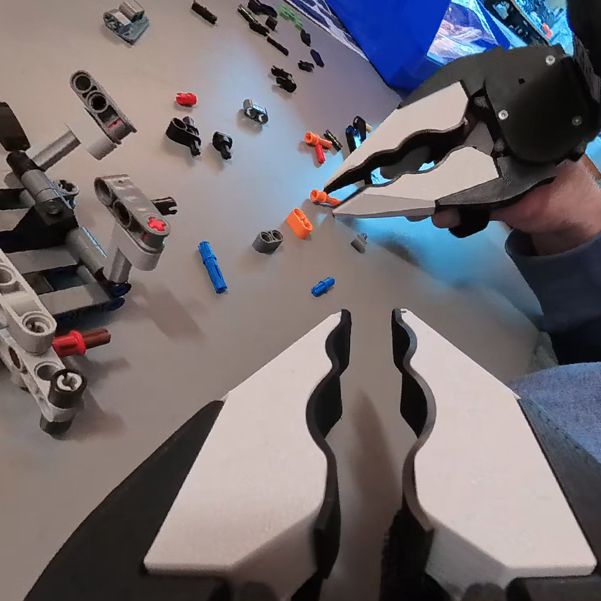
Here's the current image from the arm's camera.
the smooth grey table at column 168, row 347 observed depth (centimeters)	17.1
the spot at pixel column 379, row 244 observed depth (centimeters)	30.6
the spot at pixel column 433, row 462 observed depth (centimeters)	7.3
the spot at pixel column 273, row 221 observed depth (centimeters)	25.3
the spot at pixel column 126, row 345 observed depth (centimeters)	16.4
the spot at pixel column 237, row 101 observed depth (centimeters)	30.3
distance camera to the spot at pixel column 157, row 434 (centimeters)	14.9
